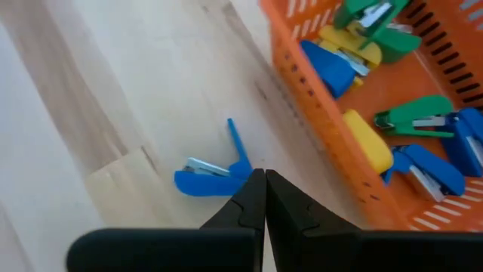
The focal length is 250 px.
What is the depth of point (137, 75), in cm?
15.1
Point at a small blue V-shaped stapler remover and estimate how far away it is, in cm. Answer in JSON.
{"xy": [440, 178], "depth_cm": 13.3}
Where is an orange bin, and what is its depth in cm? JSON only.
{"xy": [441, 69], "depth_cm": 15.2}
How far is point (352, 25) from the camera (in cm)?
13.2
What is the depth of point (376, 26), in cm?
12.8
